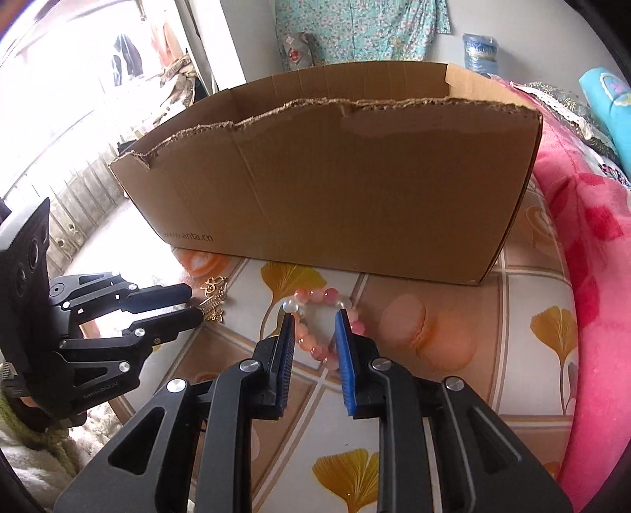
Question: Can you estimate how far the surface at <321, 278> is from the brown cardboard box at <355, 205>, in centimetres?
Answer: approximately 6.5 cm

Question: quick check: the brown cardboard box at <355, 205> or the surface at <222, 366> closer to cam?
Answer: the brown cardboard box at <355, 205>

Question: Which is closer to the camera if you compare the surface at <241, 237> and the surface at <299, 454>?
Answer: the surface at <299, 454>

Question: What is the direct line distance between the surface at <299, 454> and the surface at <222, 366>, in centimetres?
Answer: approximately 7.3 cm

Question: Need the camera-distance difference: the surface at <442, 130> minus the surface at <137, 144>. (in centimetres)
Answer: approximately -10.2 cm

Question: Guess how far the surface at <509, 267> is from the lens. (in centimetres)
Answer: approximately 12.6 cm

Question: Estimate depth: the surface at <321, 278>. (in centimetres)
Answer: approximately 16.6 cm

